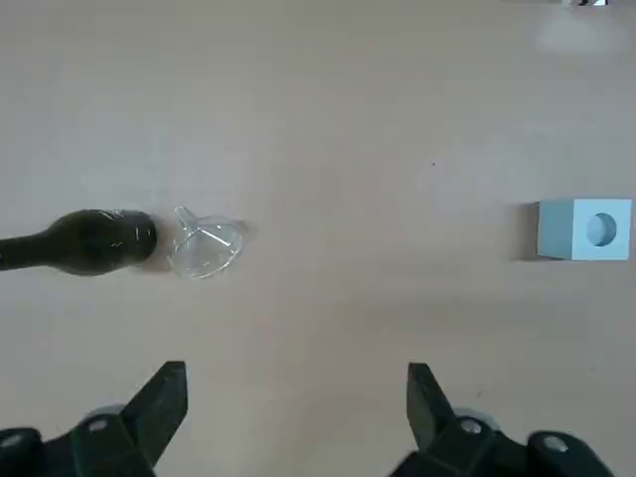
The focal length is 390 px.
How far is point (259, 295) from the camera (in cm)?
62.6
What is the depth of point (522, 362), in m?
0.657
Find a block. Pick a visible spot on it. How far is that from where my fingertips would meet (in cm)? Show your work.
Where the fingertips would meet: pixel (299, 369), depth ≈ 15.6 cm
Block: pixel (579, 229), depth ≈ 56.3 cm
Forward = object depth − fingertip depth = 56.3 − 15.6 = 40.7 cm
Right of the fingertips ≈ 39.1 cm
Down from the fingertips ≈ -7.3 cm
Straight-line distance = √(forward² + right² + down²) = √(40.7² + 39.1² + (-7.3)²) = 56.9 cm
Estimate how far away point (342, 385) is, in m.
0.643
